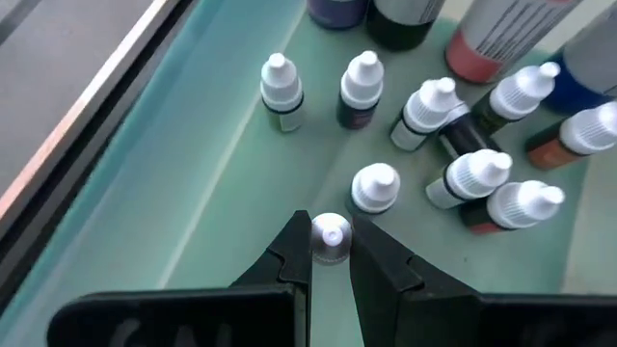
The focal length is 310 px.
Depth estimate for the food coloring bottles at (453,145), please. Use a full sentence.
In camera coordinates, the food coloring bottles at (453,145) has a depth of 146 mm.
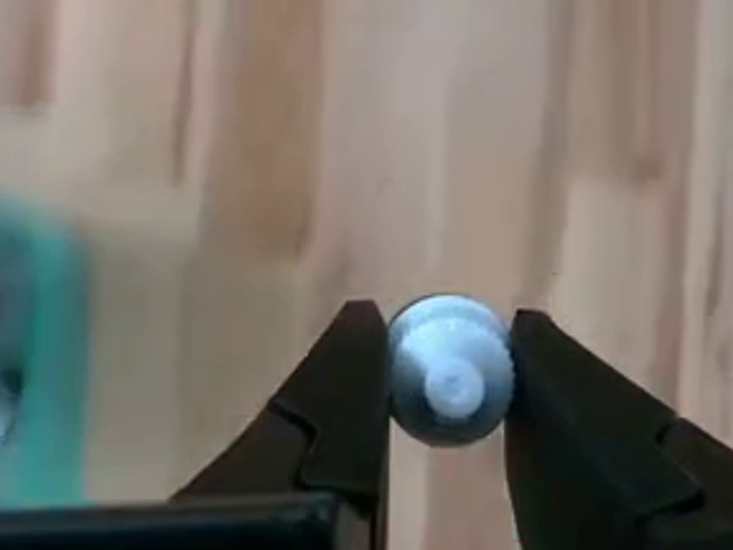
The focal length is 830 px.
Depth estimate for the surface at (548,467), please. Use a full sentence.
In camera coordinates, the surface at (548,467) has a depth of 81 mm.
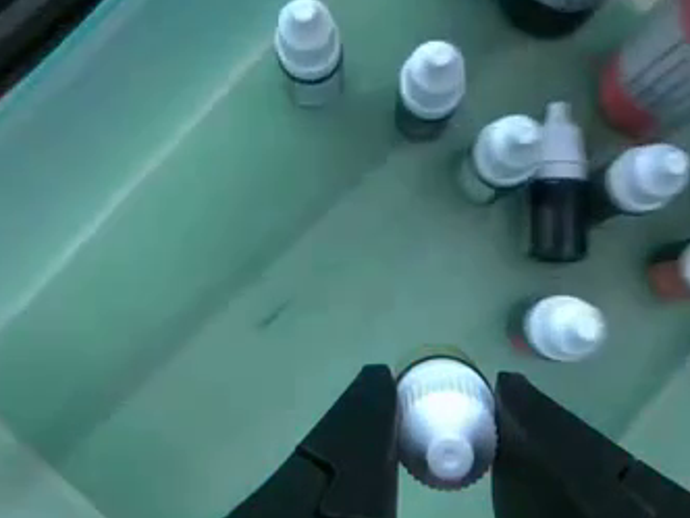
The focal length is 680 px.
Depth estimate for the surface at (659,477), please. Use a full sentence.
In camera coordinates, the surface at (659,477) has a depth of 67 mm.
